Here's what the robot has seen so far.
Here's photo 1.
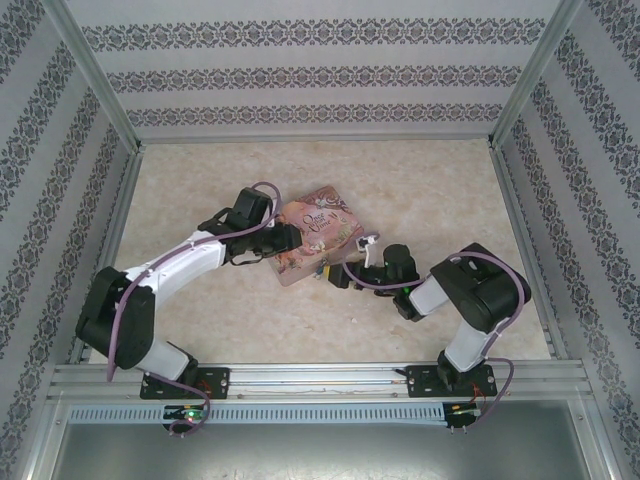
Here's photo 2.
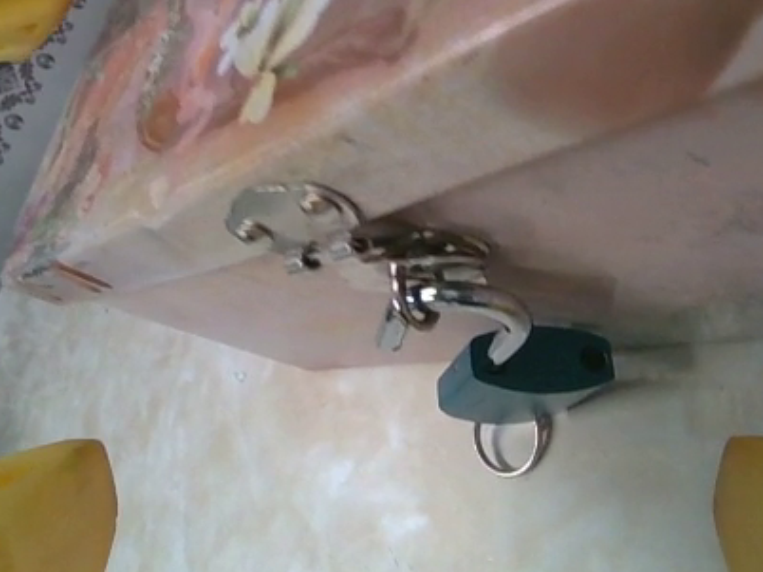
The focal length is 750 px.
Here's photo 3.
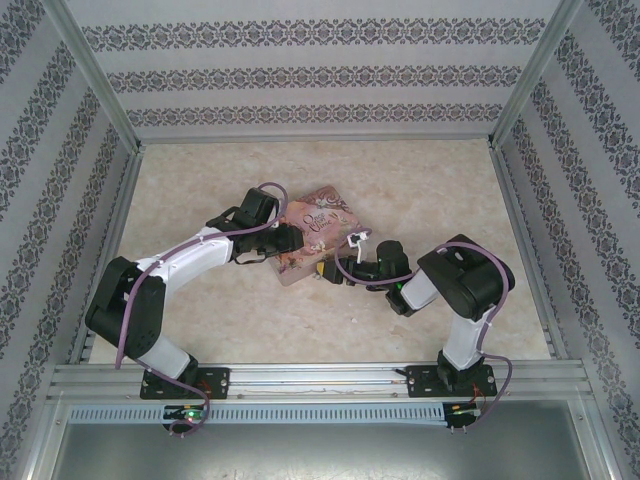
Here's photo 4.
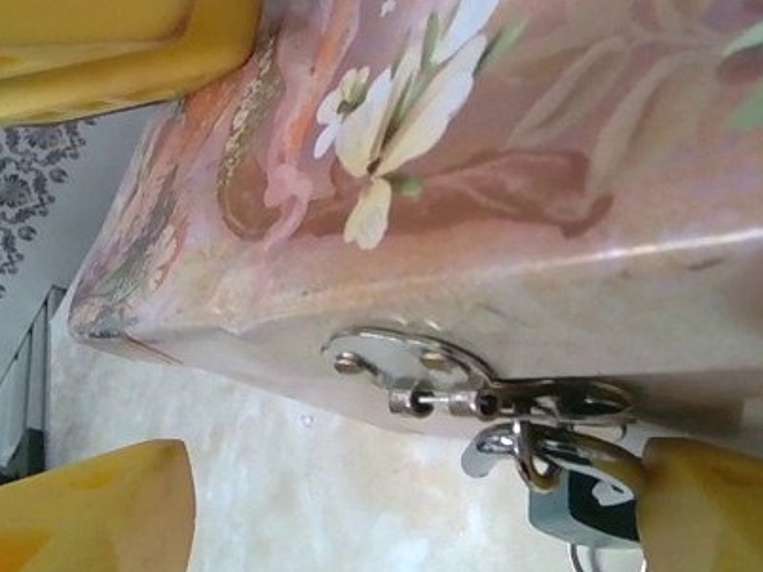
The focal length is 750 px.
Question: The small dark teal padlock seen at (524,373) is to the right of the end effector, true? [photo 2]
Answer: Yes.

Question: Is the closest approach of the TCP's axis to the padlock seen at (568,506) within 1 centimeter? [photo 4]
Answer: No.

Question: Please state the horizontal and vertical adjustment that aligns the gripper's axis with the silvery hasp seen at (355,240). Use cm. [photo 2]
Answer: Left: 0.8 centimeters; up: 2.7 centimeters.

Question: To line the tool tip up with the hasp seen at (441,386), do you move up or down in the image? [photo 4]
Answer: Up.

